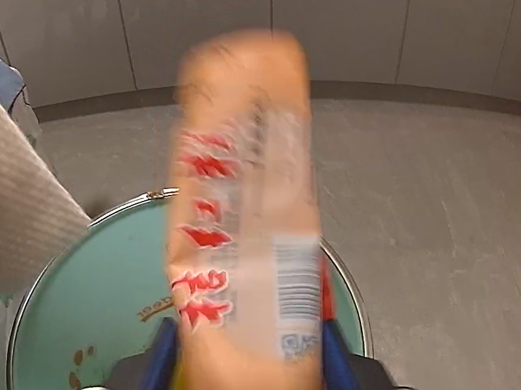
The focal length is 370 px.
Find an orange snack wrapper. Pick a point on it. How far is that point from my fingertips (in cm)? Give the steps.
Where the fingertips would meet: at (247, 338), depth: about 12.9 cm
Orange snack wrapper: at (241, 217), depth: about 12.7 cm
Ahead = object depth - fingertip depth = 12.7 - 12.9 = -0.2 cm
Right of the fingertips: about -0.2 cm
Down from the fingertips: about -4.3 cm
Straight-line distance = sqrt(ahead^2 + right^2 + down^2) = sqrt((-0.2)^2 + (-0.2)^2 + (-4.3)^2) = 4.3 cm
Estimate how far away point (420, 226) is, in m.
0.77
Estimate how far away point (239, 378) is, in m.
0.11
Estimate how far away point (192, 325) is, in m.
0.12
